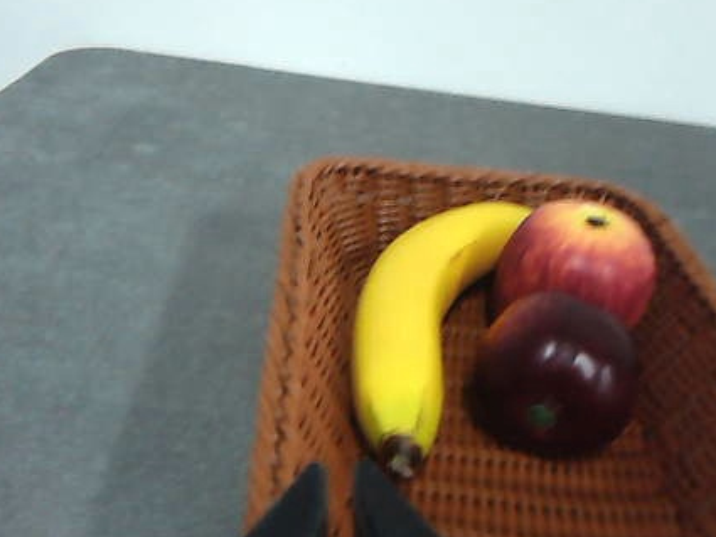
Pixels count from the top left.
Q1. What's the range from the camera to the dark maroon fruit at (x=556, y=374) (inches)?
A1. The dark maroon fruit at (x=556, y=374) sits about 11.2 inches away.

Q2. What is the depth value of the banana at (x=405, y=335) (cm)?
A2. It's 30.3 centimetres away.

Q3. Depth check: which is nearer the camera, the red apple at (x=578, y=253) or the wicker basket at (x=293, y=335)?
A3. the wicker basket

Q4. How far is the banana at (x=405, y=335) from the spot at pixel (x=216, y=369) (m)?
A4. Close to 0.095 metres.

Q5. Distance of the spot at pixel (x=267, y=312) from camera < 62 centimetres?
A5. Yes

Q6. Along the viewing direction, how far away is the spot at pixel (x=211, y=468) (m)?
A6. It's about 0.295 metres away.

